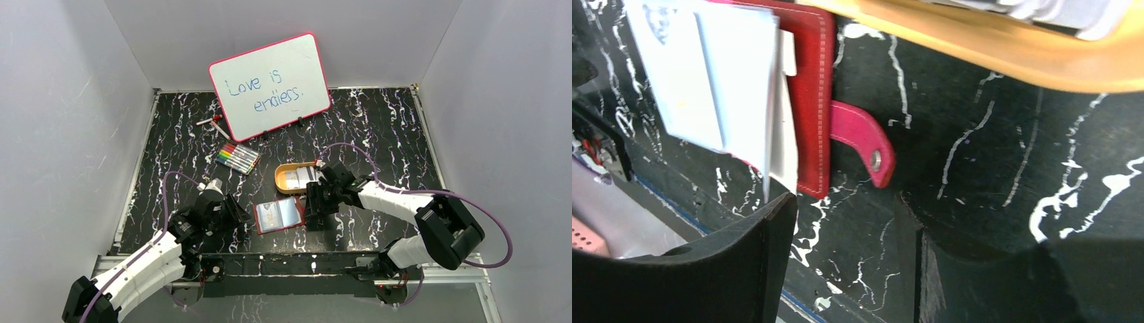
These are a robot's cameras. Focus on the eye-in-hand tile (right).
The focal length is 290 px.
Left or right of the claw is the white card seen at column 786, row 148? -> Left
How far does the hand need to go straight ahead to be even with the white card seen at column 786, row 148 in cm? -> 3.0 cm
